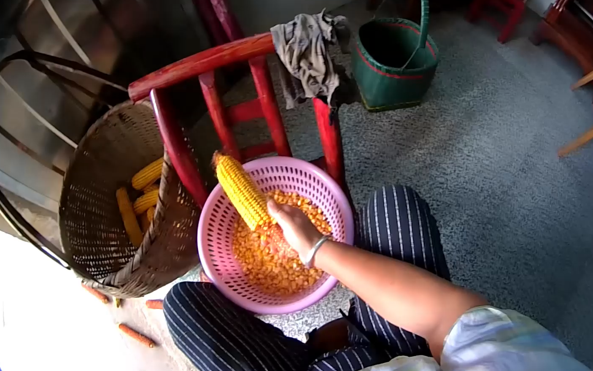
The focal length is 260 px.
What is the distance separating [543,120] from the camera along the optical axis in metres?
0.83

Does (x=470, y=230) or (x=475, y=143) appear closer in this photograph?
(x=470, y=230)

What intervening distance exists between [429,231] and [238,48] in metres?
0.40

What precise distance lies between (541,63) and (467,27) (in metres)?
0.64

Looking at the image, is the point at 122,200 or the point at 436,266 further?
the point at 122,200

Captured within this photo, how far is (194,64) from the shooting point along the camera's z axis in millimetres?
364

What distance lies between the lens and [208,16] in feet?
2.23

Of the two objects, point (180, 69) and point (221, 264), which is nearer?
point (180, 69)

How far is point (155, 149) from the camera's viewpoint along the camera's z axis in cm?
77.9

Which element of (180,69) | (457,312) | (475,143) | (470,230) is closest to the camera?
(457,312)

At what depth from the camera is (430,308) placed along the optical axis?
24.9cm

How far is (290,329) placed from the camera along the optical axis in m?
0.71

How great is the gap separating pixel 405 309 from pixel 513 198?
2.736 feet

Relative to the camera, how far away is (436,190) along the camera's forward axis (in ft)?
2.60

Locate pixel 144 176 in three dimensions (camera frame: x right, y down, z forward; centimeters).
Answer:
(-53.2, -2.6, 78.8)

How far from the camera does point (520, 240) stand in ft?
2.24

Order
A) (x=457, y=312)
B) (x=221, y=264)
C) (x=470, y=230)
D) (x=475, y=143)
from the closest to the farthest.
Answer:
(x=457, y=312), (x=221, y=264), (x=470, y=230), (x=475, y=143)

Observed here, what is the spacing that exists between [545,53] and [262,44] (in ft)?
6.83

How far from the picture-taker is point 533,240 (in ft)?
2.22

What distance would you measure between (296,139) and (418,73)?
1.526 feet

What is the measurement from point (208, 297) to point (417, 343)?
1.095 feet

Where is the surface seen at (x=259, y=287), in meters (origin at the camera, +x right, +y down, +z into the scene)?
(-0.084, 0.208, 0.505)

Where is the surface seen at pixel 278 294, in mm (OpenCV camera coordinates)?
(-44, 215, 487)
